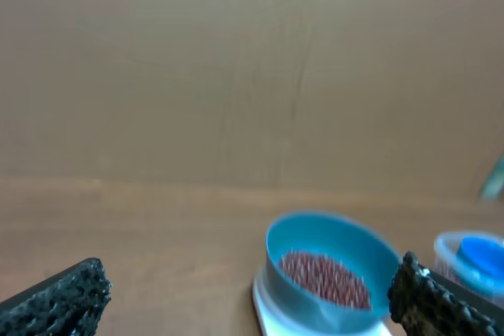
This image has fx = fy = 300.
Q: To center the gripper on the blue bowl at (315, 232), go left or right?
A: right
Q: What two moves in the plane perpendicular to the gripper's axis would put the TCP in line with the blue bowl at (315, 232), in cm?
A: 8.5 centimeters right, 20.0 centimeters down
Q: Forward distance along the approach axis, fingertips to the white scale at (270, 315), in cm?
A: approx. 17.0 centimeters
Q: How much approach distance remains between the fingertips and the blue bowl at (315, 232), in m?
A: approx. 0.278 meters
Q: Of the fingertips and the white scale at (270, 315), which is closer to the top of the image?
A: the fingertips
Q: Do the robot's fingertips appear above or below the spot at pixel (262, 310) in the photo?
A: above
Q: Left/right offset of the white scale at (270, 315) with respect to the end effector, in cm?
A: 1.6 centimeters right
